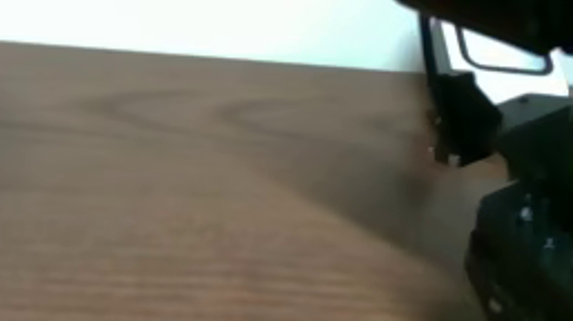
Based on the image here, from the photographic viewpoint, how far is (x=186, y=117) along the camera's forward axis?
527 millimetres

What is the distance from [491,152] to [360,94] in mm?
285

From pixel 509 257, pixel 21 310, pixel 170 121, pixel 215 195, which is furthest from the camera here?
pixel 170 121

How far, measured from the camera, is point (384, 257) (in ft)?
1.341

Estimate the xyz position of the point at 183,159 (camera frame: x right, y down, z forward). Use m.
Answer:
(-0.063, 0.000, 0.479)

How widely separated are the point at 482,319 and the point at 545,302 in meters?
0.123

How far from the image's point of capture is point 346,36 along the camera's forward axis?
0.623 metres

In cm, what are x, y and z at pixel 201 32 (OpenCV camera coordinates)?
(-6.6, -10.4, 61.3)

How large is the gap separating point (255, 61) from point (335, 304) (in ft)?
0.999

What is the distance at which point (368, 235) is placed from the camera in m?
0.427

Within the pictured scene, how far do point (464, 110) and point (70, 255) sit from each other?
8.39 inches

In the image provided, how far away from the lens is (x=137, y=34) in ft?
1.999

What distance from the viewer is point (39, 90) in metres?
0.540

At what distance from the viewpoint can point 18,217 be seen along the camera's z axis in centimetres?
41.2

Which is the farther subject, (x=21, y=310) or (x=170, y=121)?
(x=170, y=121)

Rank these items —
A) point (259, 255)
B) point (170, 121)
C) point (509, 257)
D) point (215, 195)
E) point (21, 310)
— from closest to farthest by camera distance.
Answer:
point (509, 257) < point (21, 310) < point (259, 255) < point (215, 195) < point (170, 121)

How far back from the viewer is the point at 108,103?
21.04 inches

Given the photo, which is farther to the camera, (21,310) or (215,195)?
(215,195)

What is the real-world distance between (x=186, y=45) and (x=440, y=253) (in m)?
0.302

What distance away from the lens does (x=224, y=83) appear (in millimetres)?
581

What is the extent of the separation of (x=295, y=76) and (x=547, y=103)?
0.311 meters

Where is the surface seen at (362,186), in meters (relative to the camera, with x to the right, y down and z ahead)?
(0.051, 0.017, 0.473)
